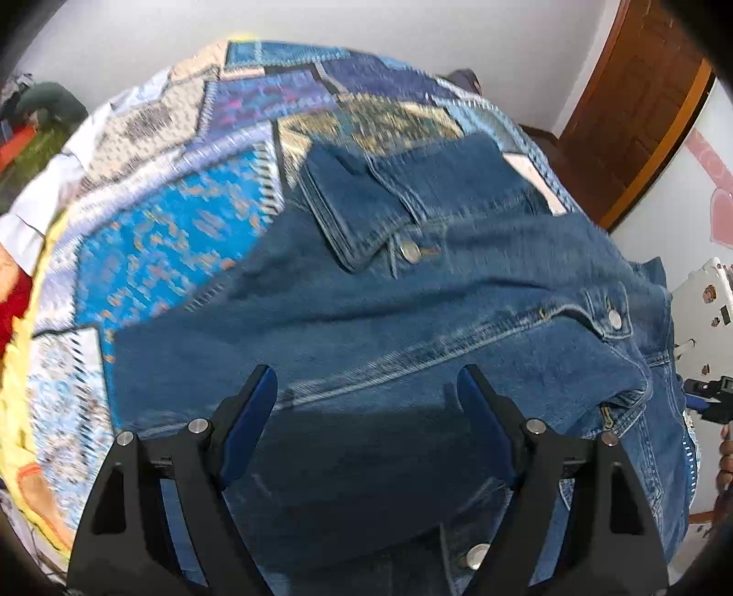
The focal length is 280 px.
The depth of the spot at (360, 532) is 0.11 meters.
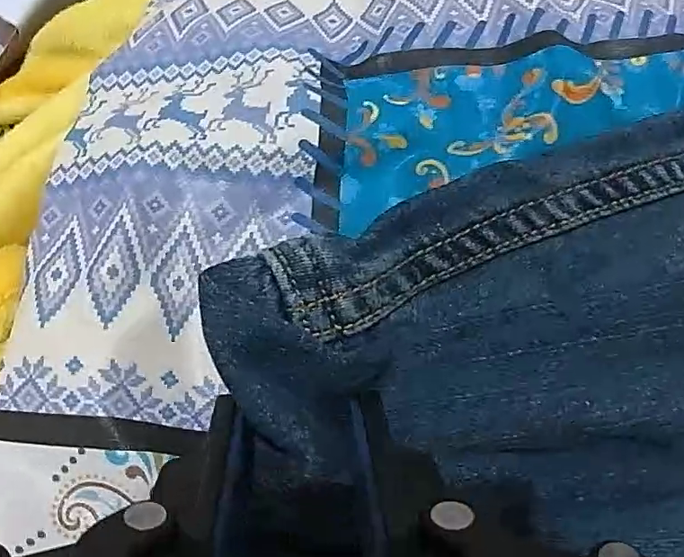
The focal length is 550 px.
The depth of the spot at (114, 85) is 0.17 meters.
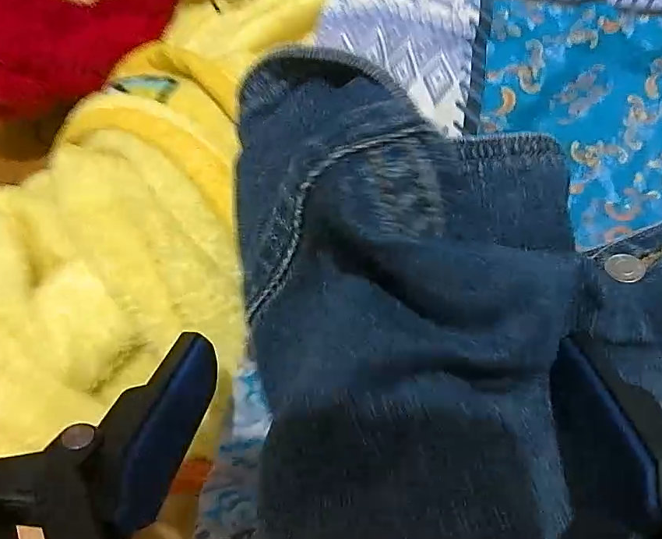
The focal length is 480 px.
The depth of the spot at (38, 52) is 0.26 meters.
